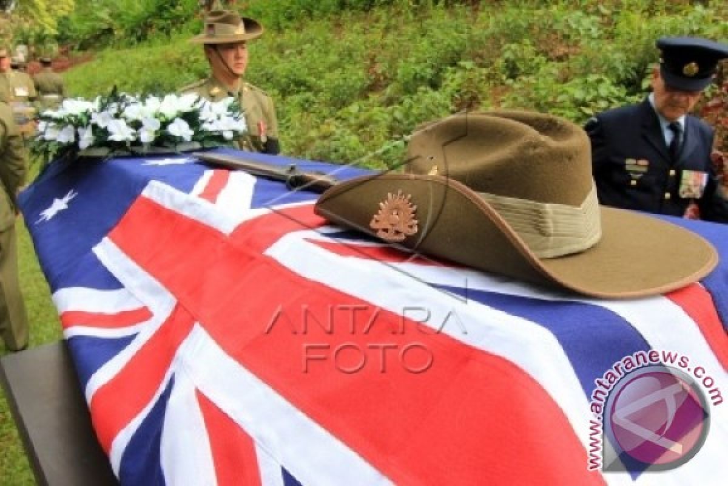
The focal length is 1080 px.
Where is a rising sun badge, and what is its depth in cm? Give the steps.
Pixel: (395, 218)
Endpoints: (385, 240), (407, 194)
Size in the image = √((407 − 385)² + (240 − 194)²) = 51 px
Real size ≈ 4.3 cm
Distance from the camera = focal length × real size ÷ size in the image = 1080 × 4.3 ÷ 51 = 91.1 cm
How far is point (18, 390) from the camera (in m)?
1.175
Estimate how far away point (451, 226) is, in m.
0.867
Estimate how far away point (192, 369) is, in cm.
91.7
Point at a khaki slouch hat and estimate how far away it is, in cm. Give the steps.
Pixel: (517, 211)
Endpoints: (336, 184), (714, 260)
Size in the image = √((714 − 336)² + (260 − 184)²) = 386 px
Real size ≈ 31.5 cm
Distance from the camera = focal length × real size ÷ size in the image = 1080 × 31.5 ÷ 386 = 88.1 cm
